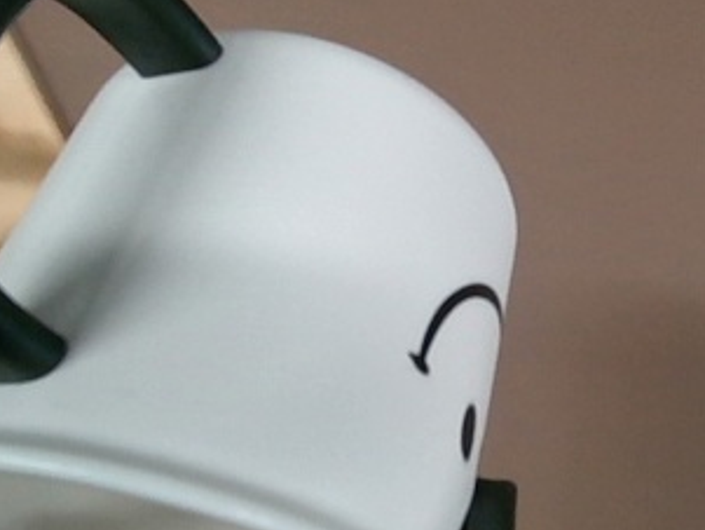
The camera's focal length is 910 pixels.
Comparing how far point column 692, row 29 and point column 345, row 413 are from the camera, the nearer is point column 345, row 413.
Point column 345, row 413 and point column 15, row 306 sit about 45 mm from each other.
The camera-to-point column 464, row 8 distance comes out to 474 mm.
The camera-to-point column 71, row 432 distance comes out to 122 mm.
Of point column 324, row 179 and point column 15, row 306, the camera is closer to point column 15, row 306.
